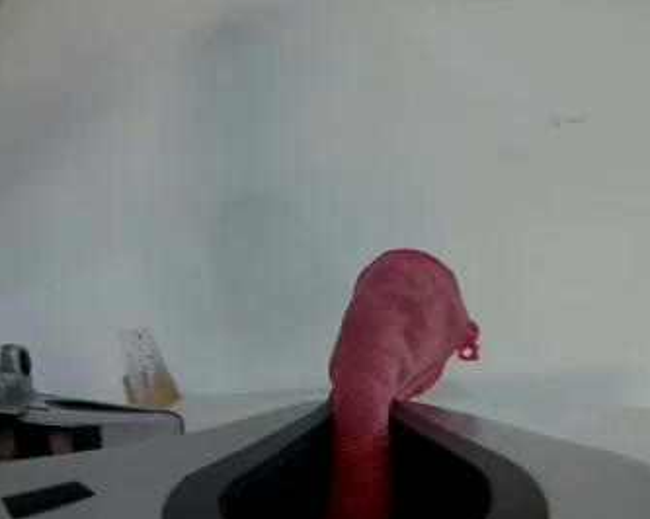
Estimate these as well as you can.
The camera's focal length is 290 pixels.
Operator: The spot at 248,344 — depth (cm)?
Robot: 45.1 centimeters
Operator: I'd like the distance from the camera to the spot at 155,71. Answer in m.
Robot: 0.414 meters
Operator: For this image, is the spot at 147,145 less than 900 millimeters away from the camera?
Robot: yes
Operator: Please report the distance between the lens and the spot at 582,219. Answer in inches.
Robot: 11.9 inches
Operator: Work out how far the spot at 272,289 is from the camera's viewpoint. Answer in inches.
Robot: 16.7 inches
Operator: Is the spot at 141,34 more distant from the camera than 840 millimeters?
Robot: no
